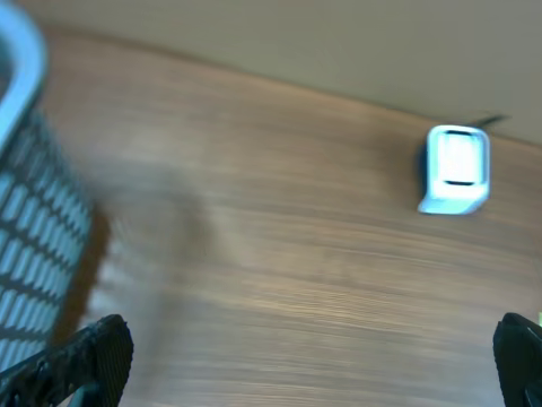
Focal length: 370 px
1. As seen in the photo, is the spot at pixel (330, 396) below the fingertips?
Yes.
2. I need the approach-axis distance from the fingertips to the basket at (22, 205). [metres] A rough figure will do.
Something like 0.18 metres.
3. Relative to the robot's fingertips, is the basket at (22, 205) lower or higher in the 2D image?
The basket at (22, 205) is higher in the 2D image.
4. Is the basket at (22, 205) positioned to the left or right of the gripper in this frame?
Left, judging by the image.
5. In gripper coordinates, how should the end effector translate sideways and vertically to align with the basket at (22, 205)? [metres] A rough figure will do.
Go 0.23 metres left and 0.05 metres down.
